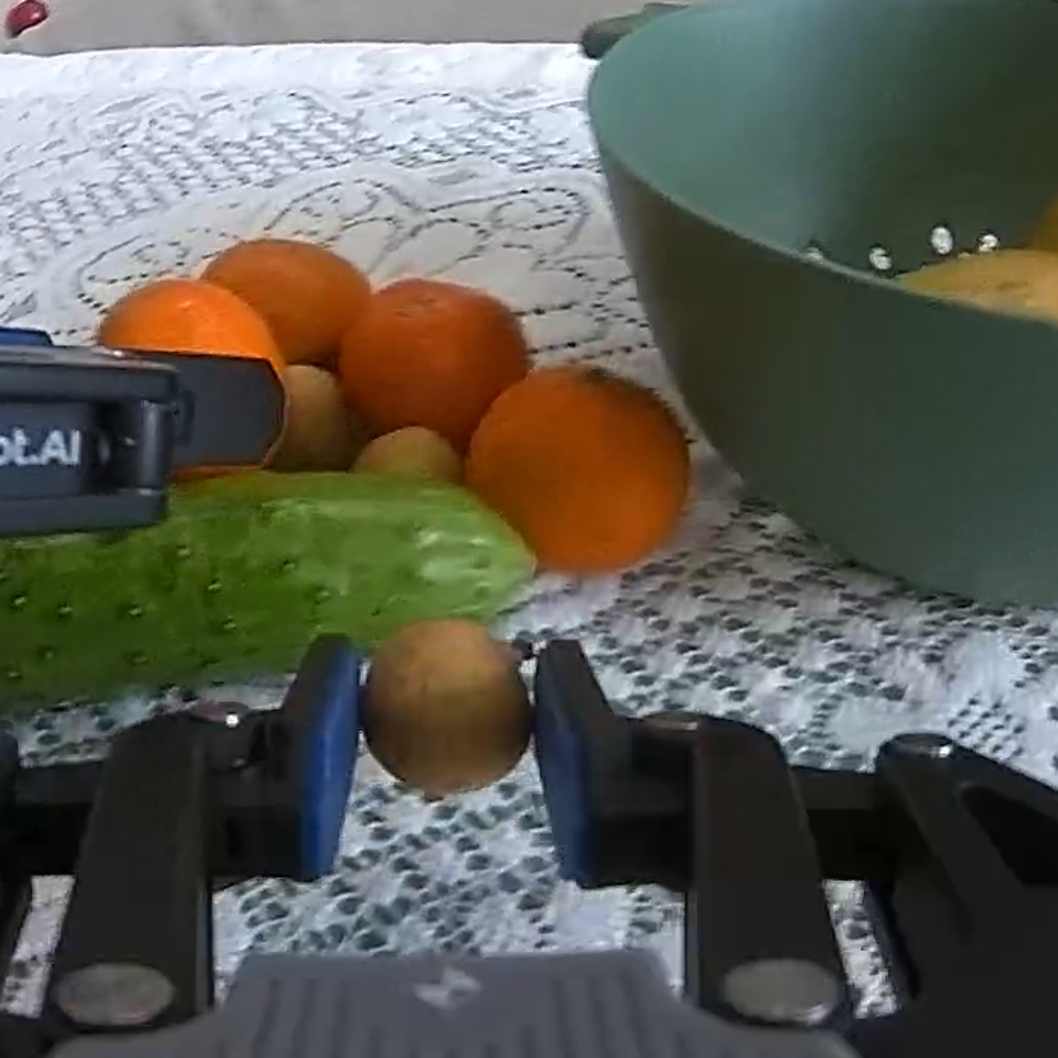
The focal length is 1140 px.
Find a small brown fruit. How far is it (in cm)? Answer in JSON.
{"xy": [446, 691], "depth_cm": 13.0}
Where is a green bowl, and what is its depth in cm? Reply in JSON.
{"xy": [799, 138], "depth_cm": 30.1}
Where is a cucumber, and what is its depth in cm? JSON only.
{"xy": [259, 563], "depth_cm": 19.6}
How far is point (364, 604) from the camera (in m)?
0.197
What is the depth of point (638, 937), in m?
0.161
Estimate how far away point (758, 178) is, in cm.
30.0
